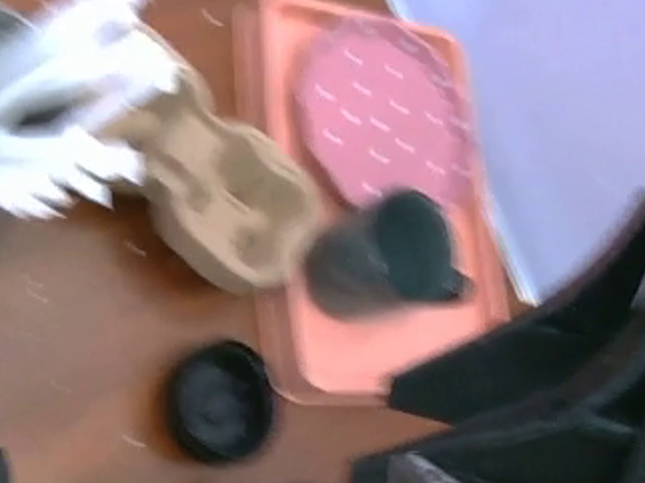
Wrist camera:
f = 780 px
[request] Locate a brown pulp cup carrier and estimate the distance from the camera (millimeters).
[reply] x=215, y=193, 578 millimeters
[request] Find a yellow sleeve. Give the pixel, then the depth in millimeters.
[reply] There isn't a yellow sleeve in this view.
